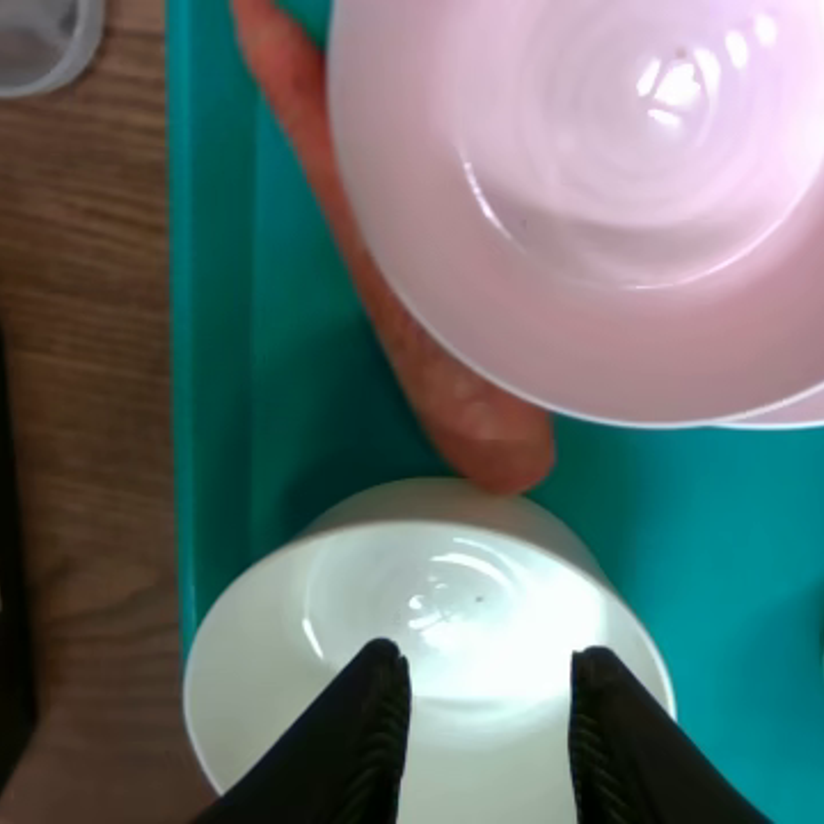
Along the approach direction, how far must the gripper still advance to reach the large teal plastic tray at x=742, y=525, in centimetres? About 10.3 cm
Where does the large teal plastic tray sit laterally compared with the fingertips, in centimetres? 7.1 cm right
